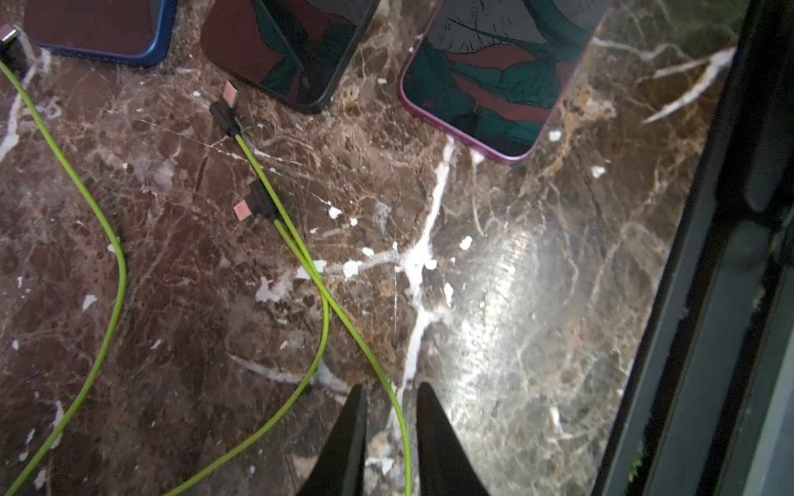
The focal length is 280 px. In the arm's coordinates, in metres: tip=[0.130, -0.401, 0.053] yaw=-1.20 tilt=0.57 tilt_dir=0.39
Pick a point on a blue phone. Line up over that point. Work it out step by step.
Blue phone: at (120, 32)
Going straight down, the gripper lands at: (391, 361)
Gap right in the picture ≈ -0.136 m
Gap up in the picture ≈ 0.154 m
Picture right, in the arm's axes = (cos(yaw), sin(yaw)) = (cos(-1.20), sin(-1.20)) = (0.362, -0.932)
Picture up, in the arm's axes = (-sin(yaw), cos(yaw)) = (0.932, 0.362)
Move = gap right · picture right + gap up · picture up = -0.136 · (0.362, -0.932) + 0.154 · (0.932, 0.362) = (0.094, 0.182) m
Goal = tip + move = (0.130, -0.401) + (0.094, 0.182) = (0.224, -0.219) m
Length of the move = √(0.094² + 0.182²) = 0.205 m
Already lined up (within 0.02 m)? 0.205 ≥ 0.02, so no
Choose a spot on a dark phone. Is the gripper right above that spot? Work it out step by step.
Dark phone: at (285, 44)
Going straight down, the gripper lands at: (391, 361)
Gap right in the picture ≈ -0.051 m
Gap up in the picture ≈ 0.145 m
Picture right, in the arm's axes = (cos(yaw), sin(yaw)) = (cos(-1.20), sin(-1.20)) = (0.362, -0.932)
Picture up, in the arm's axes = (-sin(yaw), cos(yaw)) = (0.932, 0.362)
Move = gap right · picture right + gap up · picture up = -0.051 · (0.362, -0.932) + 0.145 · (0.932, 0.362) = (0.117, 0.100) m
Goal = tip + move = (0.130, -0.401) + (0.117, 0.100) = (0.247, -0.301) m
Length of the move = √(0.117² + 0.100²) = 0.154 m
Lined up (within 0.02 m)? 0.154 ≥ 0.02, so no
